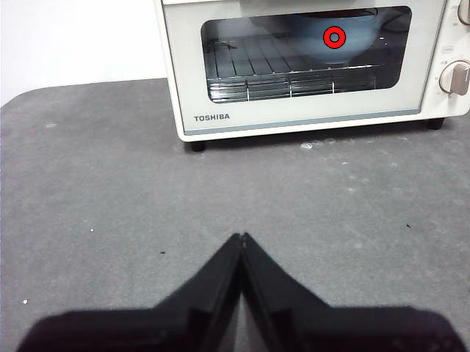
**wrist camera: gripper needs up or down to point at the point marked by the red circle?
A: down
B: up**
B

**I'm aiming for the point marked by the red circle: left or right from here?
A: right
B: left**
A

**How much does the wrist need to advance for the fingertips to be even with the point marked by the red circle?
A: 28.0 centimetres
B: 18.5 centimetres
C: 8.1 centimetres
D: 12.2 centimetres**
A

